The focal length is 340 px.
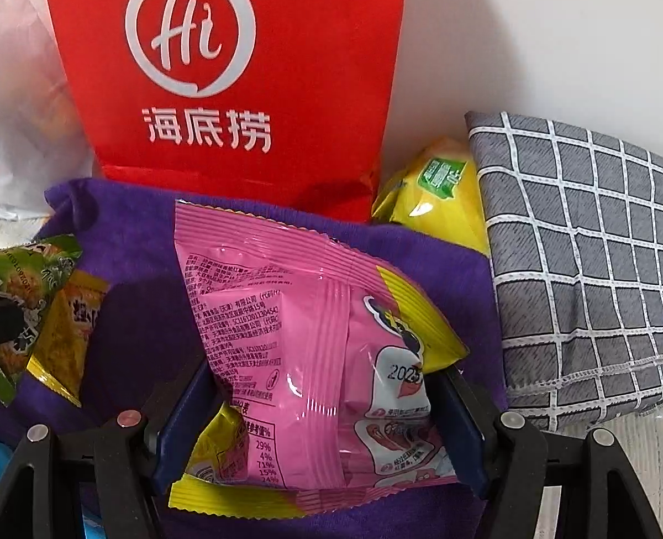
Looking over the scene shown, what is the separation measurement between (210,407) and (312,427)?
0.04 m

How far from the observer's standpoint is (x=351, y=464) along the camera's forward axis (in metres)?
0.08

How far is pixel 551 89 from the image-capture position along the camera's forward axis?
221mm

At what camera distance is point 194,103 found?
0.17 m

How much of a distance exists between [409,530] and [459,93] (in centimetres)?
30.8

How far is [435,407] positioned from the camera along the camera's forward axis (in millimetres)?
92

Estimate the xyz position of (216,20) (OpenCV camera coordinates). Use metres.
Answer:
(-0.057, -0.125, 0.130)

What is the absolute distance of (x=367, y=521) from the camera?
135 mm

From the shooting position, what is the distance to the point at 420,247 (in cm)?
21.3

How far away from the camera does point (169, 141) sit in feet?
0.65

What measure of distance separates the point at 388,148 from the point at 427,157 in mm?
66

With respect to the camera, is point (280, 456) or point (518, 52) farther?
point (518, 52)

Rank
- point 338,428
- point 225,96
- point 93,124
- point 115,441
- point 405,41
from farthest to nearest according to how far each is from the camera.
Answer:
point 405,41 → point 93,124 → point 225,96 → point 338,428 → point 115,441

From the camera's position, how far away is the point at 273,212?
0.22 metres

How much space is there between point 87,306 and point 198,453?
14.4 cm

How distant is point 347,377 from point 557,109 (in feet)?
0.99

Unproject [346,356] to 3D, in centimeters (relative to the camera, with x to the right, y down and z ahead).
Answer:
(0.4, 2.1, 8.0)

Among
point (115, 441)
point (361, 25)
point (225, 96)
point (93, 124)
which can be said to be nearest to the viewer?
point (115, 441)

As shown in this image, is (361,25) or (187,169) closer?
(361,25)

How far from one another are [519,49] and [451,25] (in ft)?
0.20

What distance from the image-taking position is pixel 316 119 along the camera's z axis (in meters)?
0.17

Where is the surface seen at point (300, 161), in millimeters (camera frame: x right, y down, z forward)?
(-18, -65, 197)

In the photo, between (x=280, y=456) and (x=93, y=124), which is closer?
(x=280, y=456)
